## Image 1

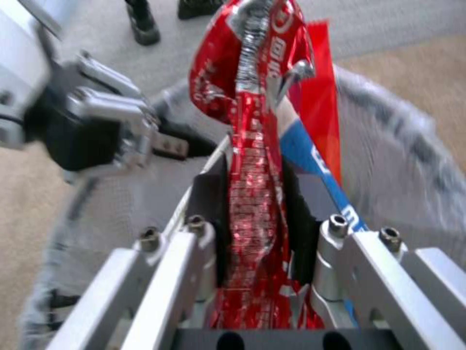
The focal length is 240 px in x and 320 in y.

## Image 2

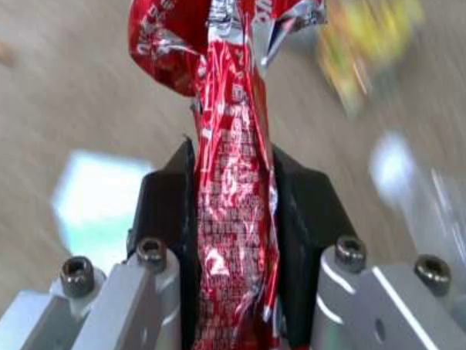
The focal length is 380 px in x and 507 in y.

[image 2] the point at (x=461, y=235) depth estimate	22 centimeters
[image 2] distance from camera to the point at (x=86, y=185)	26 centimeters
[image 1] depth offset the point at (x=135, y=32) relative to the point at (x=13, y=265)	56 centimeters
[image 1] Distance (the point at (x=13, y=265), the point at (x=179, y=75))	68 centimeters
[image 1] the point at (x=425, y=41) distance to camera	87 centimeters
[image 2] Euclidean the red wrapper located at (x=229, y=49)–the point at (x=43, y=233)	20 centimeters
